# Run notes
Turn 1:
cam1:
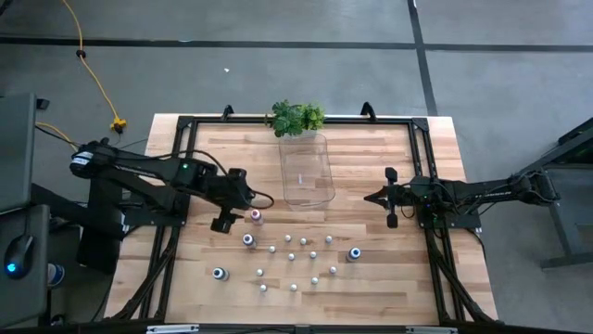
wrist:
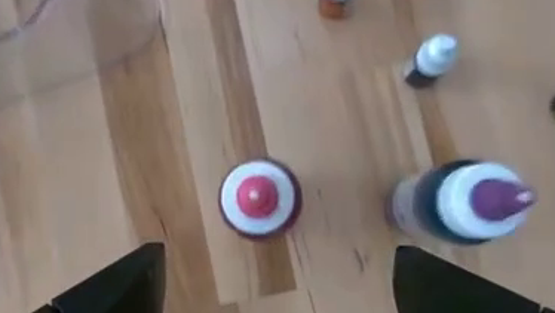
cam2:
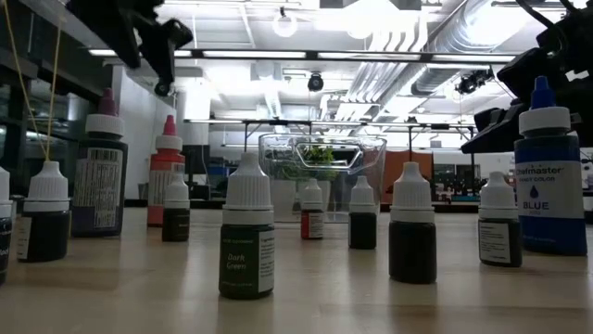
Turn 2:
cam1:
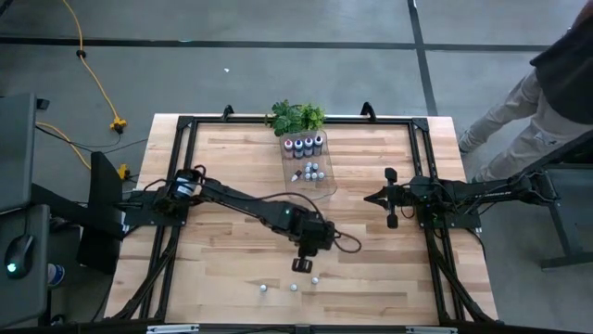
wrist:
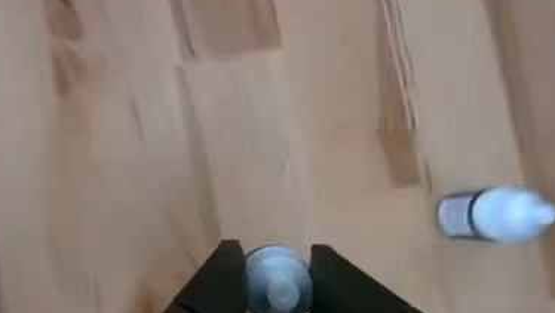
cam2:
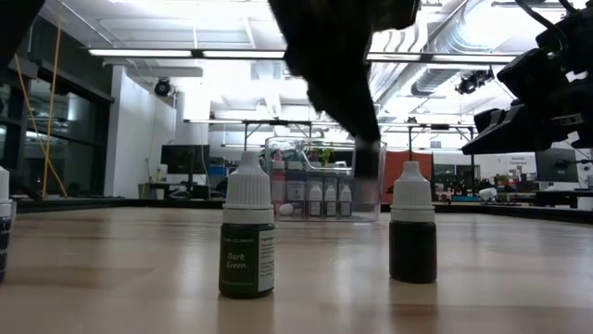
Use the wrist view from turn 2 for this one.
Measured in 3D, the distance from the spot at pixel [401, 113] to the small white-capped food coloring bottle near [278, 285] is 12.3 cm.
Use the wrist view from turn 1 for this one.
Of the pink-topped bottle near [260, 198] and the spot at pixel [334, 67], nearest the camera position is the pink-topped bottle near [260, 198].
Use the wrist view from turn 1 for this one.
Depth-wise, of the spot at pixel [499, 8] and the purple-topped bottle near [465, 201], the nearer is the purple-topped bottle near [465, 201].
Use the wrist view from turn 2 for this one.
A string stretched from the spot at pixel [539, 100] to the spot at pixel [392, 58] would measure 6.5 cm.
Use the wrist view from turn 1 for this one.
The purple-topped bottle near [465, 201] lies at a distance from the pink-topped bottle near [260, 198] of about 7.3 cm.
